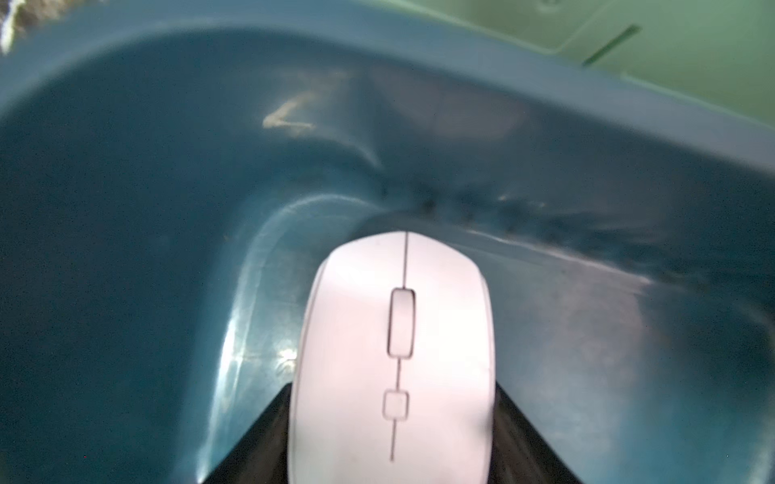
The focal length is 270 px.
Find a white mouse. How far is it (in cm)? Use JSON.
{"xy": [394, 394], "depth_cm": 7.1}
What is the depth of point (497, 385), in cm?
8.0
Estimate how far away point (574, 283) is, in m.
0.103
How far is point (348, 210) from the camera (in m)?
0.096
